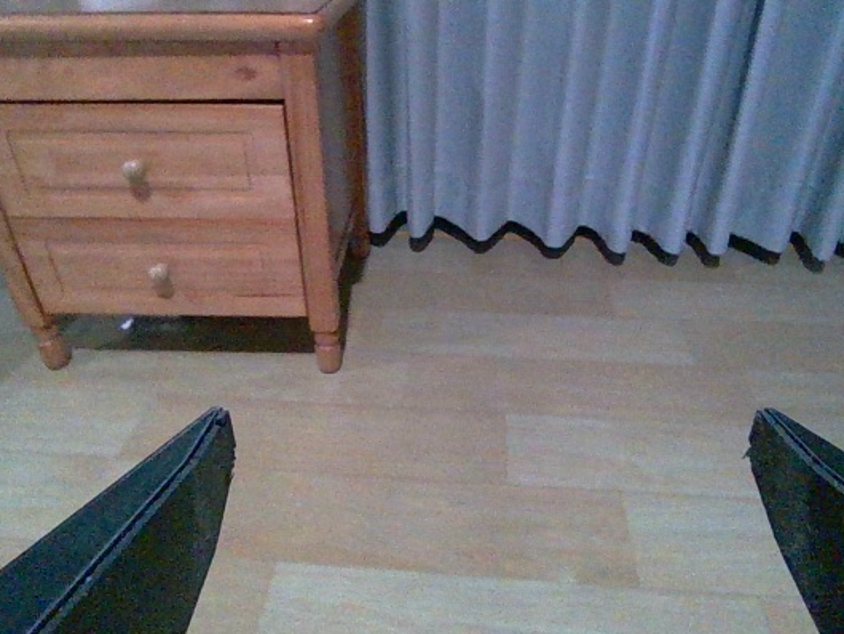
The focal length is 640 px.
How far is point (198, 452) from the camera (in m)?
0.088
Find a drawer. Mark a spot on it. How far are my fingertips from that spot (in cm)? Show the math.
Where the fingertips would meet: at (485, 433), depth ≈ 10.0 cm
Drawer: at (128, 162), depth ≈ 77.4 cm
Ahead = object depth - fingertip depth = 77.4 - 10.0 = 67.4 cm
Right of the fingertips ≈ -38.5 cm
Down from the fingertips ≈ -18.0 cm
Distance = √(ahead² + right² + down²) = √(67.4² + (-38.5)² + (-18.0)²) = 79.7 cm
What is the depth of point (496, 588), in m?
0.663
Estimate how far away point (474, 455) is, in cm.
83.1
